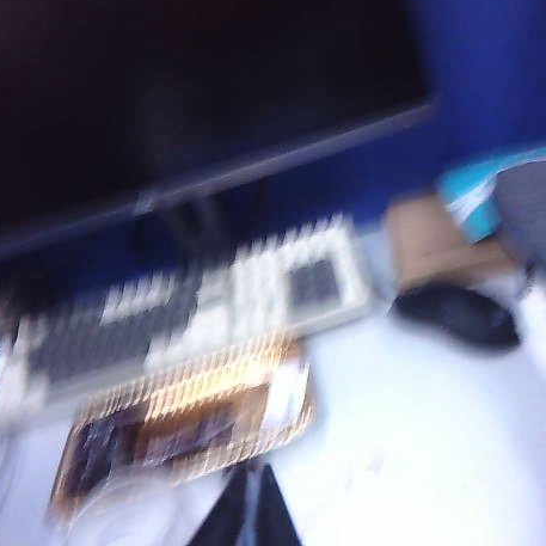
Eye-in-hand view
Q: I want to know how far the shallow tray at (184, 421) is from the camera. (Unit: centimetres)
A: Depth: 49.0 cm.
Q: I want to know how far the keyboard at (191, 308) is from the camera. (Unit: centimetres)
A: Depth: 61.2 cm.
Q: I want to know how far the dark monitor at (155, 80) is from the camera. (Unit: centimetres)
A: Depth: 49.6 cm.
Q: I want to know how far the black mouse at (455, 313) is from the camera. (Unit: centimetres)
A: Depth: 47.3 cm.
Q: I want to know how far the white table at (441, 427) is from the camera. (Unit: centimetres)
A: Depth: 41.7 cm.
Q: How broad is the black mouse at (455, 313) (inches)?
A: Something like 1.9 in.
